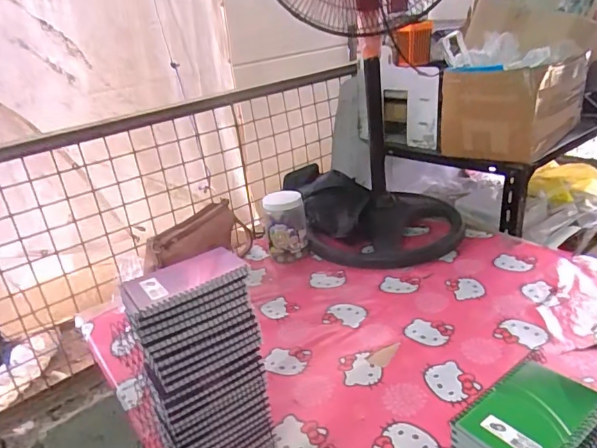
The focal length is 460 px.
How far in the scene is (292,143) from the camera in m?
1.310

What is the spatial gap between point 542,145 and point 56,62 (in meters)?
1.687

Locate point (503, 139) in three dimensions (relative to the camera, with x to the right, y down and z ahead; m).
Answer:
(0.470, -0.193, 1.073)

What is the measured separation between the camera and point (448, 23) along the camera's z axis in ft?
4.448

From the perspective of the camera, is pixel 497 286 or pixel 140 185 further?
pixel 140 185

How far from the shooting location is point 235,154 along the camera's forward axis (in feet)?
3.980

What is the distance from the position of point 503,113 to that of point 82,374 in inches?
44.53

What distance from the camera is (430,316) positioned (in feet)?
2.876

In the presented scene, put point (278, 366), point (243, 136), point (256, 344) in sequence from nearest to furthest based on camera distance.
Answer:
point (256, 344)
point (278, 366)
point (243, 136)

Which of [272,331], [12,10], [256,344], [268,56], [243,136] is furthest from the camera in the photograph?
[268,56]

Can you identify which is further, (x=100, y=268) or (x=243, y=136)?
(x=243, y=136)

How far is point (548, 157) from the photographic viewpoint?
111.9 cm

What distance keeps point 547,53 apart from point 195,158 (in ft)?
2.709

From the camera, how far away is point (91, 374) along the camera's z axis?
1073 millimetres

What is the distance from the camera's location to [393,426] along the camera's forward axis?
65.7 centimetres

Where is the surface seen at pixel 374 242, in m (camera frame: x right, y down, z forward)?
(0.188, 0.046, 1.160)

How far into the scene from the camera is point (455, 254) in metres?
1.060

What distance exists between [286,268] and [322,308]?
19.6cm

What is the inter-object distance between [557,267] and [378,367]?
0.459 metres

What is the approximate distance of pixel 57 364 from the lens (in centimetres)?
103.1

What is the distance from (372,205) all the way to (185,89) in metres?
1.442

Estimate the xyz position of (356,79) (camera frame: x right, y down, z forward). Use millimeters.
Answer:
(168, -422, 1356)

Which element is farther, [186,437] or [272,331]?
[272,331]
